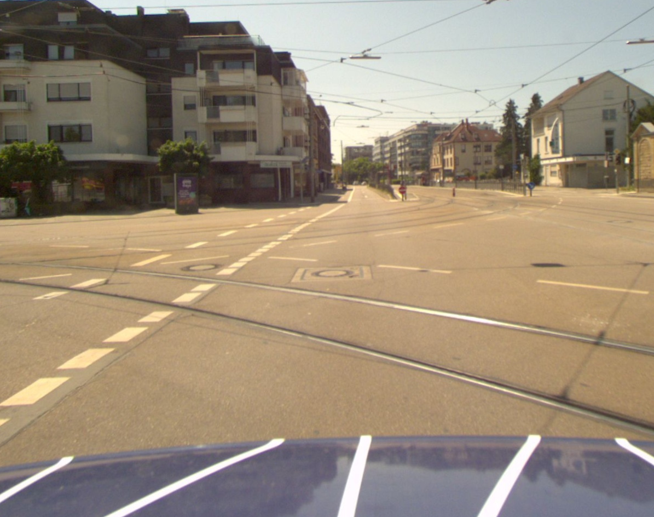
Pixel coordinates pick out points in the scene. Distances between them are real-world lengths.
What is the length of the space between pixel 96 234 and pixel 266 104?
22.9m

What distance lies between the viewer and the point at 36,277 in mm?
10318

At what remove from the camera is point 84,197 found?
37.1 metres

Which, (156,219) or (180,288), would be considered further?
(156,219)

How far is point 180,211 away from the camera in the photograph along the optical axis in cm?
2969

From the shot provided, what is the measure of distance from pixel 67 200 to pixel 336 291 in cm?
3335

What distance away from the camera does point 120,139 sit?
35.3 m

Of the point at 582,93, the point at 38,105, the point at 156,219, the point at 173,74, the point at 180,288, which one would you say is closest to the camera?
the point at 180,288

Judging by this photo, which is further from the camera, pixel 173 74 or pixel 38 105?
pixel 173 74

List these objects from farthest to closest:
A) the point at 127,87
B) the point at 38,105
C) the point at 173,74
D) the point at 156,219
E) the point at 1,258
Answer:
the point at 173,74, the point at 127,87, the point at 38,105, the point at 156,219, the point at 1,258

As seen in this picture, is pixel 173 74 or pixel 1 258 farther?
pixel 173 74

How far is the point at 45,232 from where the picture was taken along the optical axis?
68.1 feet

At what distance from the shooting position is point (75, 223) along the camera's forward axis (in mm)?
26144

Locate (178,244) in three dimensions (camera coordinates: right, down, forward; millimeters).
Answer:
(-4205, -486, 14816)

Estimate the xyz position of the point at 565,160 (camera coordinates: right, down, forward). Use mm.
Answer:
(26777, -10913, 52746)

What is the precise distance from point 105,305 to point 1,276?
14.2 ft

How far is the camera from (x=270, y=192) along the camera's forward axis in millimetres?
41095

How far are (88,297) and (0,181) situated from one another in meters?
32.2

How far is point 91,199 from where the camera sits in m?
34.9

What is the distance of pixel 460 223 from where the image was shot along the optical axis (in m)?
18.8

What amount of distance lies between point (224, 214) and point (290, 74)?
2048 centimetres

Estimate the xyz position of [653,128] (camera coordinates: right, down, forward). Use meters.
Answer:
(24.94, -9.77, 35.05)

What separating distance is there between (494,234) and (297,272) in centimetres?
764
